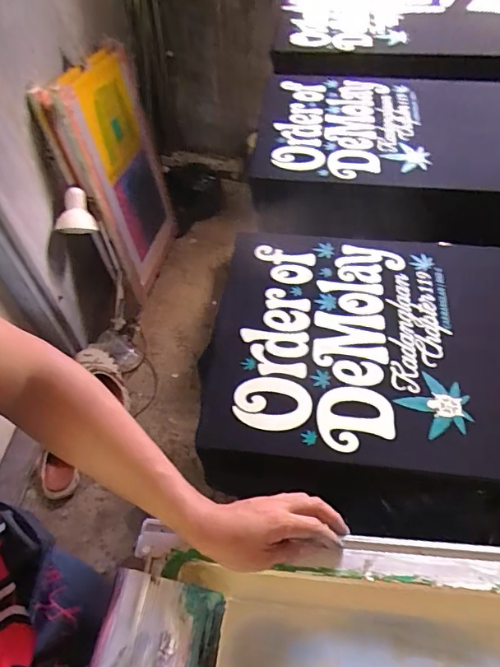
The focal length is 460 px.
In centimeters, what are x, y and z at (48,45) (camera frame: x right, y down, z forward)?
(-57.2, -81.4, 130.5)

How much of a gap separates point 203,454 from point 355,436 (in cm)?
20.1

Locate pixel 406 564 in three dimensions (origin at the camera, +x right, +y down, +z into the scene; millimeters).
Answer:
(159, 234, 468)

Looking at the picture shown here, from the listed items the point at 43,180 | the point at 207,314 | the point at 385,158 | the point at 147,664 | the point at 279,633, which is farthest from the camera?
the point at 207,314

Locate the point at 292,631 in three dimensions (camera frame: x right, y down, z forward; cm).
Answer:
(4.3, 30.1, 46.7)

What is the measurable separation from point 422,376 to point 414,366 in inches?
0.82

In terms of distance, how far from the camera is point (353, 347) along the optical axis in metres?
0.682

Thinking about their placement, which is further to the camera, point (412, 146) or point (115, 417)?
point (412, 146)

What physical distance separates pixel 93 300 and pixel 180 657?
54.47 inches

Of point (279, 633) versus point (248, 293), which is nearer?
point (279, 633)

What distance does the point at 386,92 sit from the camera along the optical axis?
3.565ft

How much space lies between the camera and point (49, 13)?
131.9 centimetres

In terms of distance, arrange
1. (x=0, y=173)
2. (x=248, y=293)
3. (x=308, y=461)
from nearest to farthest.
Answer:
1. (x=308, y=461)
2. (x=248, y=293)
3. (x=0, y=173)

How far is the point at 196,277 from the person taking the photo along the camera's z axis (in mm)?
1984

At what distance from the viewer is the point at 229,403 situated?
25.10 inches

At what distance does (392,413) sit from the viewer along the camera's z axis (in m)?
0.619

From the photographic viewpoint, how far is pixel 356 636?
0.458 metres

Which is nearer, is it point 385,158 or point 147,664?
point 147,664

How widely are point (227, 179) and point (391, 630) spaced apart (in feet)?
7.150

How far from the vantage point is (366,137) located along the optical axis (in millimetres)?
1000

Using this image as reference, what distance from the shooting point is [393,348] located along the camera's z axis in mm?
681

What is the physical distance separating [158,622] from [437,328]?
533 millimetres

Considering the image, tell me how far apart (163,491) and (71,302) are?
1.223 m
